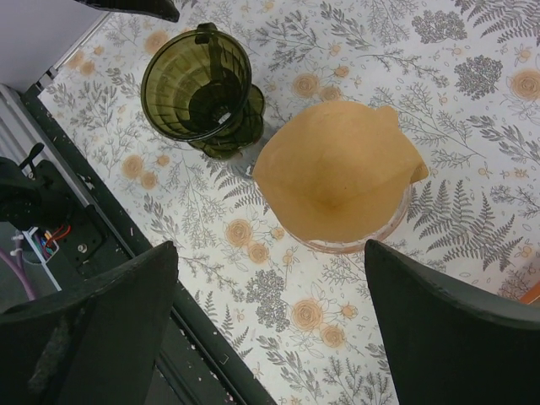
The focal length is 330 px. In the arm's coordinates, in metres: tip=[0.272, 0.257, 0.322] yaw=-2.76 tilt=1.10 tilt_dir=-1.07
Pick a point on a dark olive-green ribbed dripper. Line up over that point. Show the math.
Dark olive-green ribbed dripper: at (201, 100)
Where the gripper would land: (326, 269)
Offset right in the image ≈ -0.110 m
Offset up in the image ≈ 0.170 m
Image right, in the arm's axes = (cos(yaw), sin(yaw)) = (cos(-2.76), sin(-2.76)) = (-0.928, -0.372)
Image up, in the arm's axes = (-sin(yaw), cos(yaw)) = (0.372, -0.928)
Move = offset right · image right + offset up · image up = -0.110 · (-0.928, -0.372) + 0.170 · (0.372, -0.928) = (0.165, -0.117) m
Target = tip + move = (0.272, 0.257) + (0.165, -0.117) = (0.437, 0.140) m
Distance to move = √(0.165² + (-0.117)²) = 0.202 m
Lined up before the move (within 0.02 m)? 0.202 ≥ 0.02, so no
